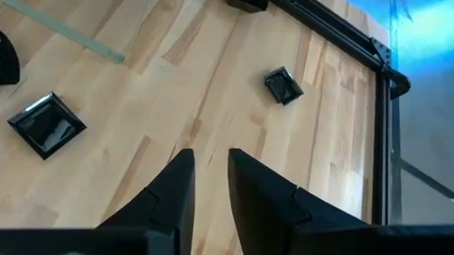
Q1. I'm curious, is the square black mini plate at pixel (45,123) narrower than 9 centimetres?
A1. Yes.

Q2. Should the square black mini plate at pixel (45,123) be slid right or left to be centred horizontally, assuming the camera doesn't move?
A2. Right.

